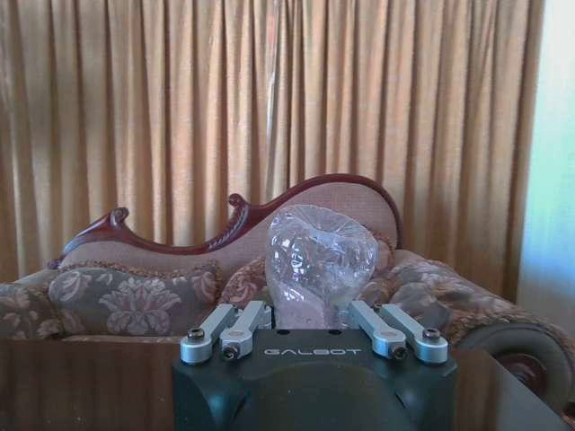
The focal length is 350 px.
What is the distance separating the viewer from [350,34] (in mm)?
2149

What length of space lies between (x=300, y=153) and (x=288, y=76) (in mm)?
467

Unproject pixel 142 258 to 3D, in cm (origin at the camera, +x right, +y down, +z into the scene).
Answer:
(-65.4, 18.7, 162.6)

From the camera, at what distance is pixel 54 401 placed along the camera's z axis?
1.283 feet

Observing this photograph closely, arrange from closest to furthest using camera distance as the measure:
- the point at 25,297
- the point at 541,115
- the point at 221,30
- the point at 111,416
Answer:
the point at 111,416 → the point at 25,297 → the point at 541,115 → the point at 221,30

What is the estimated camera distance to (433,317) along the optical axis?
0.86 m

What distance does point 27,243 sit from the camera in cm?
219.3

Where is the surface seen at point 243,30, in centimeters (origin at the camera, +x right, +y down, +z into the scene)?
(-23.8, -111.9, 209.1)

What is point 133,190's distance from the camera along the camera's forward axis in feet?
7.17

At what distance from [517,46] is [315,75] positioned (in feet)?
4.14

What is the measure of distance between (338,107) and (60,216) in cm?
189.4

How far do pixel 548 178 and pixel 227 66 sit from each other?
183.8 centimetres

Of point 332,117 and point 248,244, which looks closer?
point 248,244

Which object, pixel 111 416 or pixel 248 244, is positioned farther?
pixel 248 244

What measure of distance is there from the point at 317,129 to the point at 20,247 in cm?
201.0

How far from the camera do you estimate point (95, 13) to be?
6.782 feet

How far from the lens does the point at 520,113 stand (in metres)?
2.17

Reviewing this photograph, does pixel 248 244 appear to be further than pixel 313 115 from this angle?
No

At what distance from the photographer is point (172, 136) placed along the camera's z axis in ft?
7.09

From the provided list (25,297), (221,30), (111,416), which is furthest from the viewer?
(221,30)

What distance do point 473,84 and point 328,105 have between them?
0.93 meters

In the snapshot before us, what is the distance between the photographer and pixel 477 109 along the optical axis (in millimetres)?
2221

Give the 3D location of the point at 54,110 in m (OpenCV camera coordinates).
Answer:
(-1.399, -0.654, 2.127)
